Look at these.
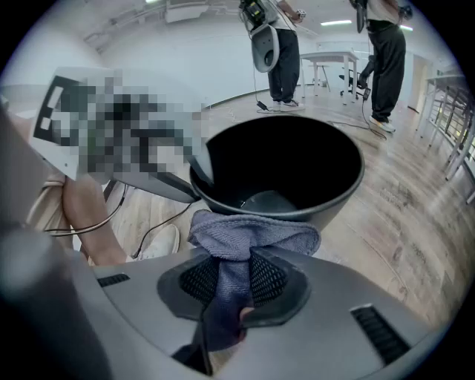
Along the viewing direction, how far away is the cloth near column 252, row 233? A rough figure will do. 9 cm
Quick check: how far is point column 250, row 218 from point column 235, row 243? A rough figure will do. 2 cm
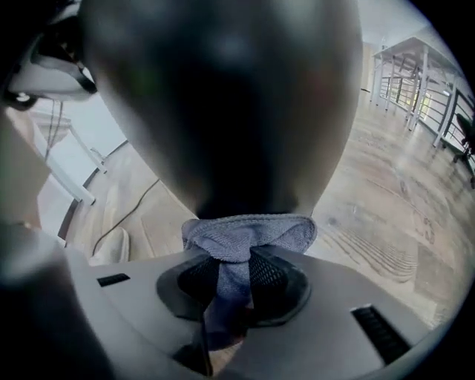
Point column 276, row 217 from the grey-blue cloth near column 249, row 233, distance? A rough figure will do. 3 cm
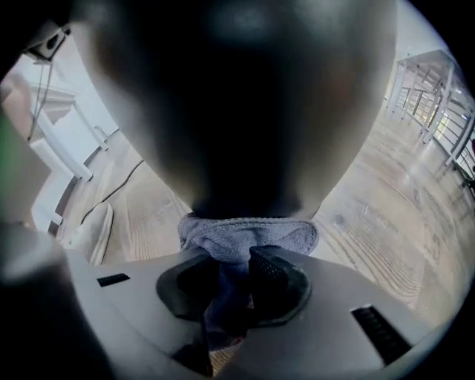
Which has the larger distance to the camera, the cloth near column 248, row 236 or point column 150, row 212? Point column 150, row 212
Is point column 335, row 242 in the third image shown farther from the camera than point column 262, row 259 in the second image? Yes
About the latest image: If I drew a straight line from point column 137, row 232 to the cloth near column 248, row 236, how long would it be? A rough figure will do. 19 cm
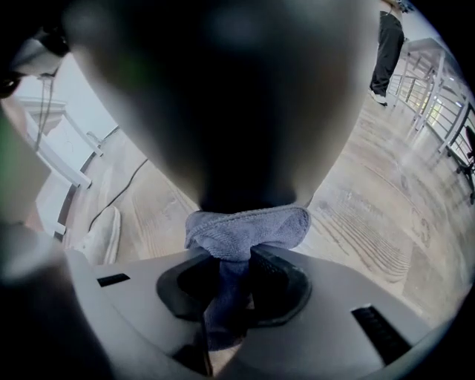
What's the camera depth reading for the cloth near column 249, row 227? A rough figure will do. 9 cm
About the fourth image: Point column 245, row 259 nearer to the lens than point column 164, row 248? Yes
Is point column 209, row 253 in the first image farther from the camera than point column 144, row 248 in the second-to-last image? No
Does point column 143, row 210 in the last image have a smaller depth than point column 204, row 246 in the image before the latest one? No
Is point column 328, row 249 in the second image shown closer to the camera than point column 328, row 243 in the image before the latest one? No
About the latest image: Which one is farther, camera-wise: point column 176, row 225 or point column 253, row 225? Point column 176, row 225
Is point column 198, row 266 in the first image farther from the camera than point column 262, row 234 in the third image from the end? No
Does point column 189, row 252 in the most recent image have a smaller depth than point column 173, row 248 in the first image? Yes
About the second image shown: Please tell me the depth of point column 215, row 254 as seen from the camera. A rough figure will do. 8 cm
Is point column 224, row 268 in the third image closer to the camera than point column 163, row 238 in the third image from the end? Yes
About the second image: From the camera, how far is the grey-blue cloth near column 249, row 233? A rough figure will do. 9 cm
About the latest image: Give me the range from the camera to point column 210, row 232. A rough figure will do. 8 cm
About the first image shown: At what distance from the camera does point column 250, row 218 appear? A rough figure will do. 8 cm
